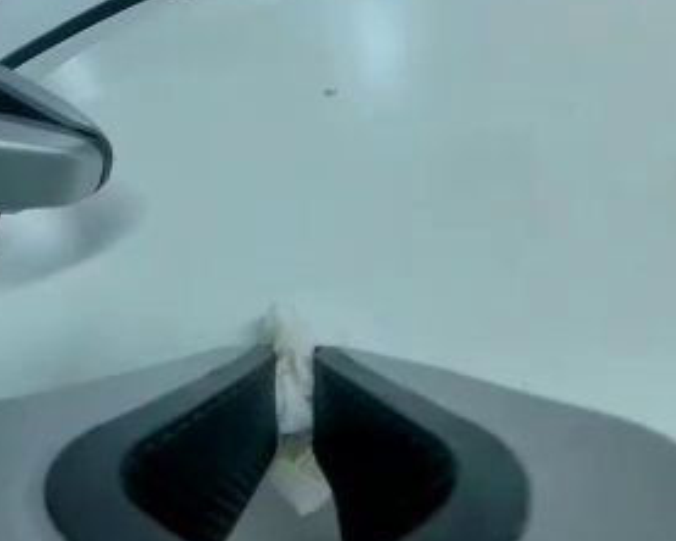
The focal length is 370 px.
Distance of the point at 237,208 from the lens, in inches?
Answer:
approximately 6.6in
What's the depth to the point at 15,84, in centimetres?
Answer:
approximately 10.5cm
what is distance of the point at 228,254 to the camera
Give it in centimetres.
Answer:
approximately 15.6cm
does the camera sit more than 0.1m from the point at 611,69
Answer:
yes
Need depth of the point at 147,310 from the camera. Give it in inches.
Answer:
approximately 5.8in
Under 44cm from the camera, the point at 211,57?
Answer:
yes
